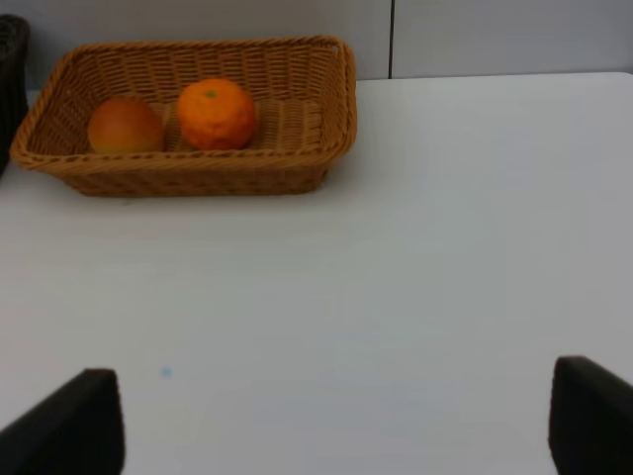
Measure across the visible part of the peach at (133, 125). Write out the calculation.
Actual size: about 6.6 cm
Edge pixels: (89, 125), (162, 125)
Size in the image = 162 - 89 = 73 px
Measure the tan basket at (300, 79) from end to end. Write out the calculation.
Actual size: about 30.4 cm
Edge pixels: (22, 124), (355, 113)
Size in the image = sqrt((355 - 22)^2 + (124 - 113)^2) = 333 px
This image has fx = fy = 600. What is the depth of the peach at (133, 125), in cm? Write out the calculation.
Depth = focal length * actual size / size in the image = 600 * 6.6 / 73 = 54.2 cm
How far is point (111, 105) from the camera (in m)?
0.565
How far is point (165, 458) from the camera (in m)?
0.393
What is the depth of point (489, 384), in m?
0.418
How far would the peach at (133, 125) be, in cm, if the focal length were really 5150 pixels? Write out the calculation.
Depth = focal length * actual size / size in the image = 5150 * 6.6 / 73 = 465.6 cm
